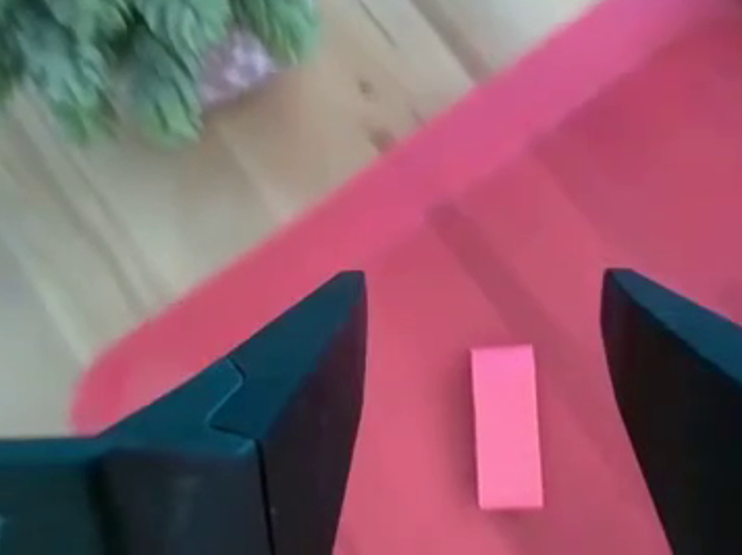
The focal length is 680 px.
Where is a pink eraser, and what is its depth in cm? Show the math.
Position in the image: (510, 489)
Opposite edges: (502, 348), (511, 508)
Size in the image = √((511 − 502)² + (508 − 348)²) = 160 px
Actual size ≈ 5.1 cm
Depth = focal length × actual size / size in the image = 680 × 5.1 / 160 = 21.7 cm
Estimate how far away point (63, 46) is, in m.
0.158
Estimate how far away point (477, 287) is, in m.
0.241
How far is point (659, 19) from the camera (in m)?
0.241
